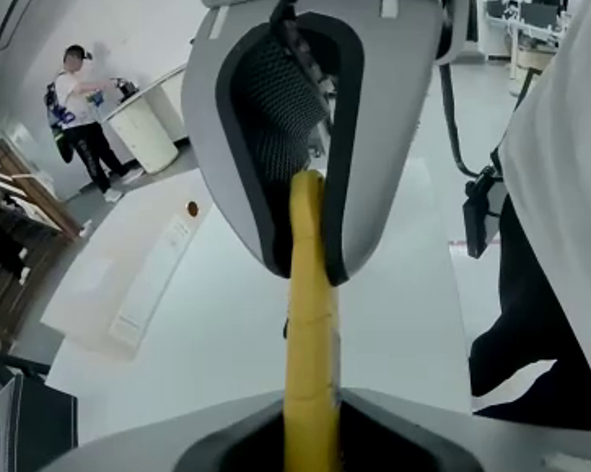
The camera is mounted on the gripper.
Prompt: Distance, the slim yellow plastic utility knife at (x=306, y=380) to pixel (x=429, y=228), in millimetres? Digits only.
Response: 235

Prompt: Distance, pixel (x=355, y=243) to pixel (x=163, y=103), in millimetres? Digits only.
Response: 2915

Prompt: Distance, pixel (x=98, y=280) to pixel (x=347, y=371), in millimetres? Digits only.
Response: 346

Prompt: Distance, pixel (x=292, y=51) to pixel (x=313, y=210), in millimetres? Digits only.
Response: 85

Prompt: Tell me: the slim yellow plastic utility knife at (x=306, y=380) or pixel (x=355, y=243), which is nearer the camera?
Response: slim yellow plastic utility knife at (x=306, y=380)

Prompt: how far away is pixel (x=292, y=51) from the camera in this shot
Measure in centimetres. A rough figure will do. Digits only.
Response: 11

